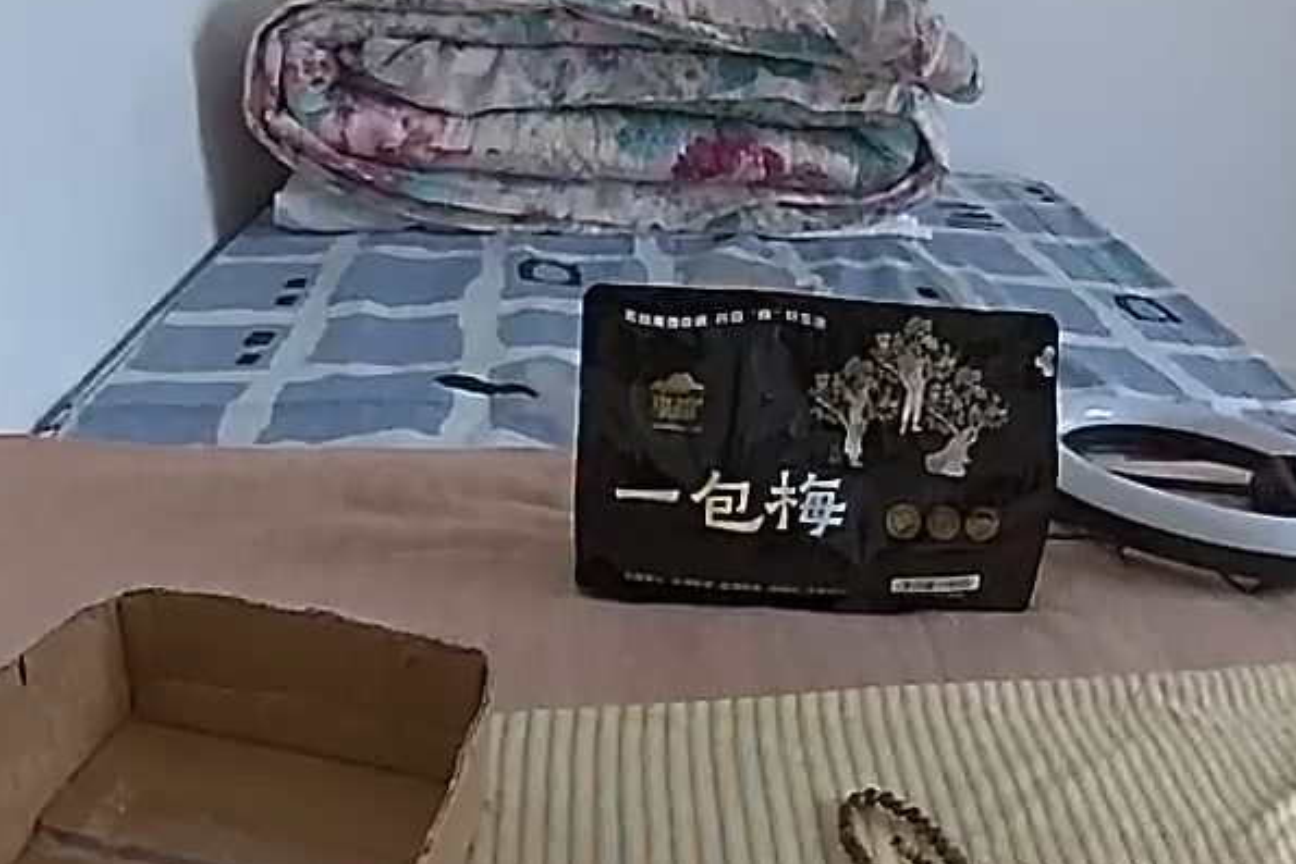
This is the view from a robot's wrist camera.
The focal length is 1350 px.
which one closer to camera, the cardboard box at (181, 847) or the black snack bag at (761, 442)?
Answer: The cardboard box, it seems.
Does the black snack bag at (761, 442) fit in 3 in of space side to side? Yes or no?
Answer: no
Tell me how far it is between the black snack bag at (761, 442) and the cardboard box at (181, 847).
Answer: It comes to 325 mm.
